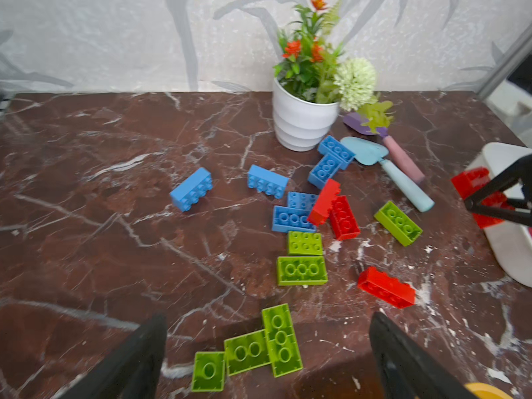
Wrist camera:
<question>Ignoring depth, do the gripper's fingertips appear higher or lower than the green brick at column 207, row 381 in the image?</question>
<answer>higher</answer>
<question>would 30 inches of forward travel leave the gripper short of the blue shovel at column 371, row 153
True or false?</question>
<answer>false</answer>
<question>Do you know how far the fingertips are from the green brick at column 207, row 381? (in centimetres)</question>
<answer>19.8</answer>
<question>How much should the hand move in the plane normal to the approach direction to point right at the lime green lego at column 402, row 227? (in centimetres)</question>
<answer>22.0 to the right and 11.2 down</answer>
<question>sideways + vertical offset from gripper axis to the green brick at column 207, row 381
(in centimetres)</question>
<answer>6.1 to the left and 17.6 down</answer>
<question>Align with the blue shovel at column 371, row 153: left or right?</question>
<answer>right</answer>
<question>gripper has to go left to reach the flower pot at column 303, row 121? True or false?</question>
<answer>false</answer>
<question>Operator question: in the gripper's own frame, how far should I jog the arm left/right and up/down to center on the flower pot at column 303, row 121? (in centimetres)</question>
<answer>6.2 to the right and 3.0 up</answer>
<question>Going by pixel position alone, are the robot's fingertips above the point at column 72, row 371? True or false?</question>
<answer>true</answer>
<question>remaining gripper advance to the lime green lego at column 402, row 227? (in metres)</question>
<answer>0.236</answer>
